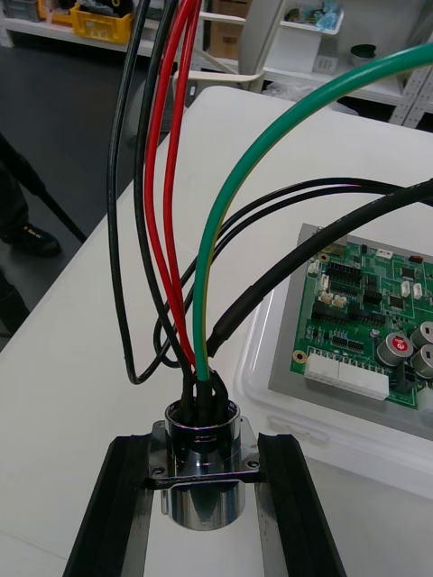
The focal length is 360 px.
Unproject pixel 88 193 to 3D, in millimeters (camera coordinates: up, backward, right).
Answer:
(472, -1773, -626)

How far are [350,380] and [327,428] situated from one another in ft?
0.175

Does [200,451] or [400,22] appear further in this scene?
[400,22]

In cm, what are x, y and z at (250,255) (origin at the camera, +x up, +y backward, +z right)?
(4.4, -49.4, 5.1)

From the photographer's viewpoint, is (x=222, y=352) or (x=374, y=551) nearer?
(x=374, y=551)

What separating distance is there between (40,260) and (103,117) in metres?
1.246

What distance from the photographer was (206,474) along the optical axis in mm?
99

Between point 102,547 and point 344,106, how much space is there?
274.5 centimetres

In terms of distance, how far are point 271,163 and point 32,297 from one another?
1.109 metres

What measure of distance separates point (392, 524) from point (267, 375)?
18.0cm

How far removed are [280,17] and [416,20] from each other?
201.0 cm

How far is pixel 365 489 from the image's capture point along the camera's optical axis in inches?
12.34

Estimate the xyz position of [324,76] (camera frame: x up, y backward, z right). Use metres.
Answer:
(1.426, -2.363, 0.747)

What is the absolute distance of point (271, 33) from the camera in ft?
3.029

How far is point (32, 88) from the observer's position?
7.984 ft

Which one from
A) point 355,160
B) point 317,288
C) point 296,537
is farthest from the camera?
point 355,160

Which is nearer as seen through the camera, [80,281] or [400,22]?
[80,281]

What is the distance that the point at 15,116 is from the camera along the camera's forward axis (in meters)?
2.189

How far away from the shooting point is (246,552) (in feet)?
0.916

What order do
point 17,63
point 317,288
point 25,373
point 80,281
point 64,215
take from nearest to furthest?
point 317,288 < point 25,373 < point 80,281 < point 64,215 < point 17,63

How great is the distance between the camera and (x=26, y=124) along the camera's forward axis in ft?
7.018

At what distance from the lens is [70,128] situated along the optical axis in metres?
2.146

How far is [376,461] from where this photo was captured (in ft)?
0.843
